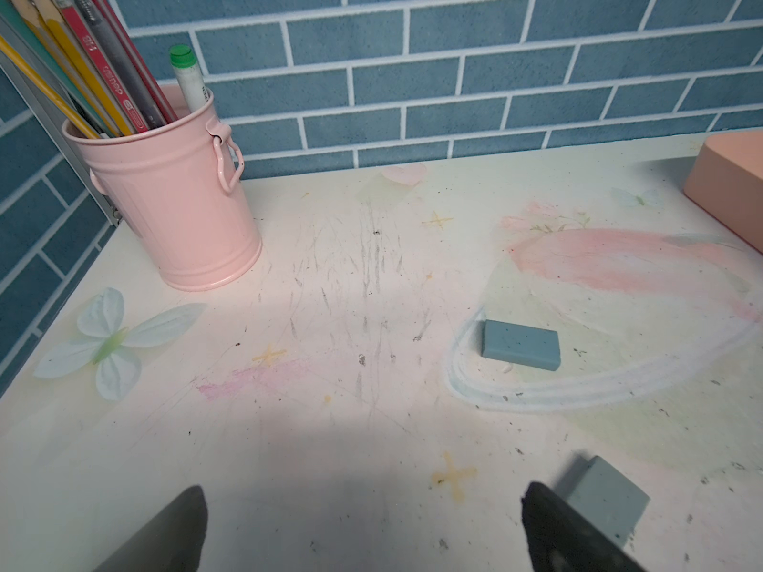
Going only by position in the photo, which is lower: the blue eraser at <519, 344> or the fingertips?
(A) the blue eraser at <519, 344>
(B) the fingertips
B

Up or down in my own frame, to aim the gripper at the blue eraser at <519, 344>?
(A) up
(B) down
B

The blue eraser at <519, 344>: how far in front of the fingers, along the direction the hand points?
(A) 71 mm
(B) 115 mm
B

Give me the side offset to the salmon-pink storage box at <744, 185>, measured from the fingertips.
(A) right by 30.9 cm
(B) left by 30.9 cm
A

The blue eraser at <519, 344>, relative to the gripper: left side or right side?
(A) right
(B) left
A

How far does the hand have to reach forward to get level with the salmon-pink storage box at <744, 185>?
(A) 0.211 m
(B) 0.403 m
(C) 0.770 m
A

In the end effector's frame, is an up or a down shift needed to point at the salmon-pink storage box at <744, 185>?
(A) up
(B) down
A

